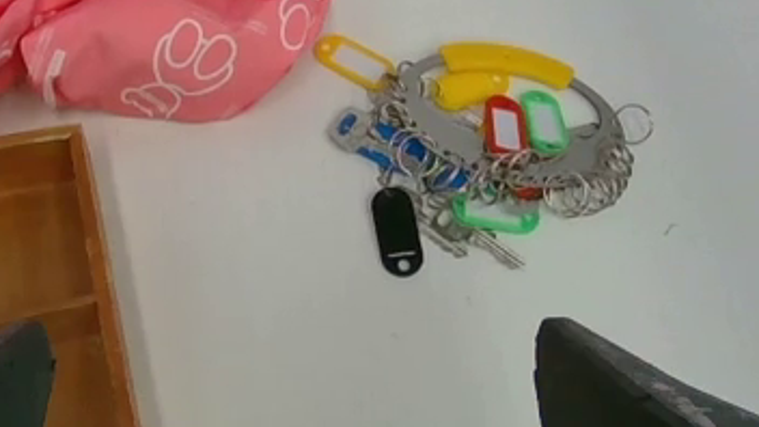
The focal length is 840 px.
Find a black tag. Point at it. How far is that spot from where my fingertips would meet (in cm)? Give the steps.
Where the fingertips would meet: at (288, 338), depth ≈ 14.9 cm
Black tag: at (391, 208), depth ≈ 43.8 cm
Ahead = object depth − fingertip depth = 43.8 − 14.9 = 28.9 cm
Right of the fingertips ≈ 4.9 cm
Down from the fingertips ≈ -3.0 cm
Total distance = √(ahead² + right² + down²) = √(28.9² + 4.9² + (-3.0)²) = 29.5 cm
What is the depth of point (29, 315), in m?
0.36
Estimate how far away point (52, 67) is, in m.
0.40
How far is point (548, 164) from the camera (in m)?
0.45
